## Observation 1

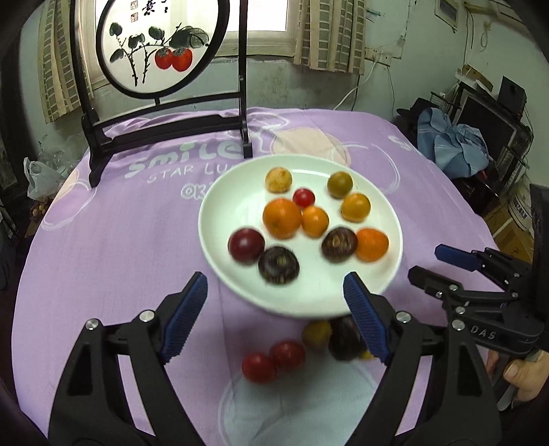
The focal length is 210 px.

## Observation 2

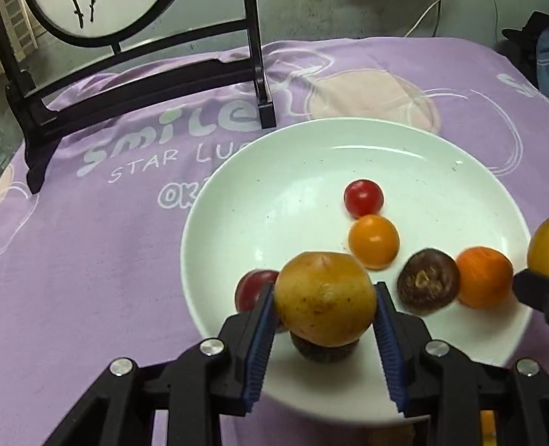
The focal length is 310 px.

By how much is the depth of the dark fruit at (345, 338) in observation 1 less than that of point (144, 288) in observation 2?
2.9 inches
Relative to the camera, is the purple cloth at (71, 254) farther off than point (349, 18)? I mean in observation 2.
no
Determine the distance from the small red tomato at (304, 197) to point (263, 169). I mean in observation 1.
3.4 inches
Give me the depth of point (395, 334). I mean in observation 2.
3.3 inches
